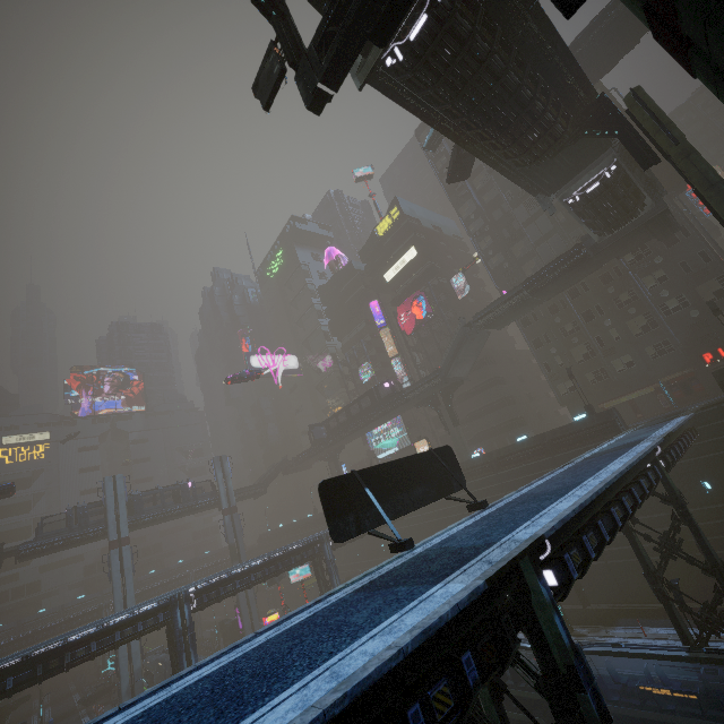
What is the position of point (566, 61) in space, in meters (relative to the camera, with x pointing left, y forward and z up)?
(-10.06, 17.83, 14.79)

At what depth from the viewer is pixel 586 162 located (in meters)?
24.2

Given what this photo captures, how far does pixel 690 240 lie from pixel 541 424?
2654 cm

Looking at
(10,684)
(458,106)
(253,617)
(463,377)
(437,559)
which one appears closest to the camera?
(437,559)

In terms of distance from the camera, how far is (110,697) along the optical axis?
5091 cm

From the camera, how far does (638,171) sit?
1000 inches

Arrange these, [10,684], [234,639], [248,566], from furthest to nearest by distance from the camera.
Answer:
[234,639]
[248,566]
[10,684]

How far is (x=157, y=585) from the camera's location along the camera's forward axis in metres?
66.4

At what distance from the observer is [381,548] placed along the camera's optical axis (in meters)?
49.2

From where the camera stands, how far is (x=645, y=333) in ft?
120

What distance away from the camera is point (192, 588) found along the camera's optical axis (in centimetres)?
3117

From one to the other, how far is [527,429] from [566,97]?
3793cm

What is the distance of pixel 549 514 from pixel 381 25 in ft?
42.5

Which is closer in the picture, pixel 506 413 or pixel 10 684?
pixel 10 684

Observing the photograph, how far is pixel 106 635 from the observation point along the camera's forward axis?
82.3 feet

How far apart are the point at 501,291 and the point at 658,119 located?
1040 inches

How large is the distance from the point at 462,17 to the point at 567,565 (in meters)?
18.1

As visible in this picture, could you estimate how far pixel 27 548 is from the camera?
135 ft

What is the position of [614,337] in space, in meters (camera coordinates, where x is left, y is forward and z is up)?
(-25.93, 37.12, 2.49)

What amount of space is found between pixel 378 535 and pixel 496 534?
4359 millimetres

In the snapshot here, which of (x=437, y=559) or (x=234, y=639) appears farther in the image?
(x=234, y=639)

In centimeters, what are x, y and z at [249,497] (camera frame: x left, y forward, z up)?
(1893, 6088, -2273)

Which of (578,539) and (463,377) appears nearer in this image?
(578,539)
